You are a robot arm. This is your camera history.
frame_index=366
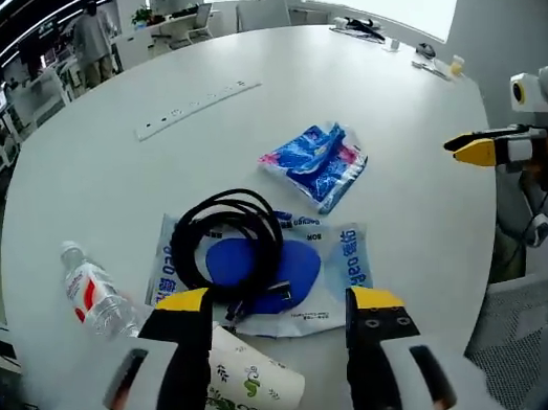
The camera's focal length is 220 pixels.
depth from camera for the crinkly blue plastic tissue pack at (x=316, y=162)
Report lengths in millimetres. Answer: 267 millimetres.
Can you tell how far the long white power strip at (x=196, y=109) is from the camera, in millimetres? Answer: 381 millimetres.
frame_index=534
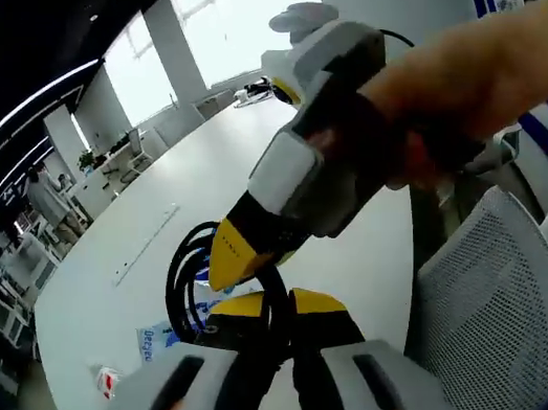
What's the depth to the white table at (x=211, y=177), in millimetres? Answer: 657 millimetres.
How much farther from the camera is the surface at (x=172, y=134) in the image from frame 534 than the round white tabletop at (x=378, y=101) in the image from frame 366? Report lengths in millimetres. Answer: 1125 millimetres.
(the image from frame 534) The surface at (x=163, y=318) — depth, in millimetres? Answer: 309 millimetres.
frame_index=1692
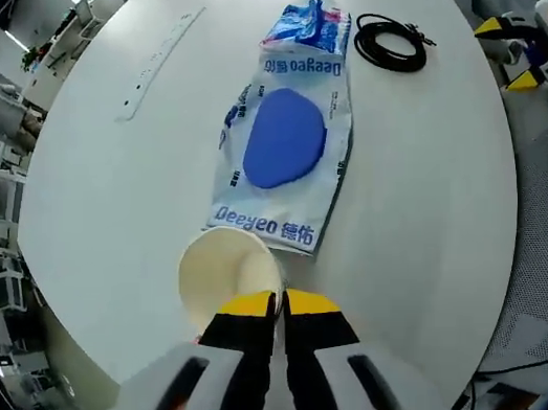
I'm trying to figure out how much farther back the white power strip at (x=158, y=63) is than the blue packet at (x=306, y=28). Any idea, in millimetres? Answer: 66 millimetres.
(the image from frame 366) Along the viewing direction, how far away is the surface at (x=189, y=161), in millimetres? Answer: 298 millimetres.
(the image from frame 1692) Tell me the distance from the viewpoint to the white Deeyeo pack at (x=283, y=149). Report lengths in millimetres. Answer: 204 millimetres.
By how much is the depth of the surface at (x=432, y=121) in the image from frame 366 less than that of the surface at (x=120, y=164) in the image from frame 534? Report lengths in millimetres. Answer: 2412 millimetres.
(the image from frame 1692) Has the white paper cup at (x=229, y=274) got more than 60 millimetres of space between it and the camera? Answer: Yes.
